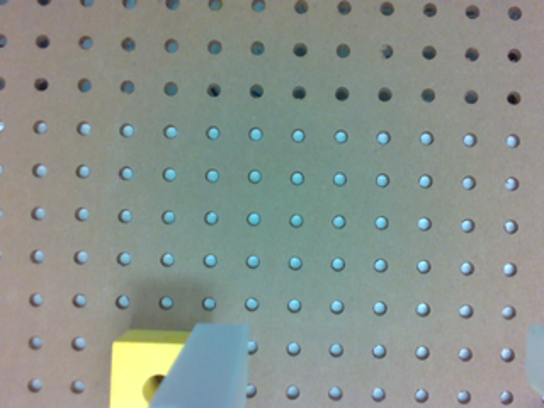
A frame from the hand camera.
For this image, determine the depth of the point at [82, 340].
31.2cm or so.
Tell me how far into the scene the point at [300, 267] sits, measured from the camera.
Estimated at 31.1cm.
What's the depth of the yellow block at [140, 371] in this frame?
It's roughly 27.9cm from the lens.
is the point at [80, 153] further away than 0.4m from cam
no
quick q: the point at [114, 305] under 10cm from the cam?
no
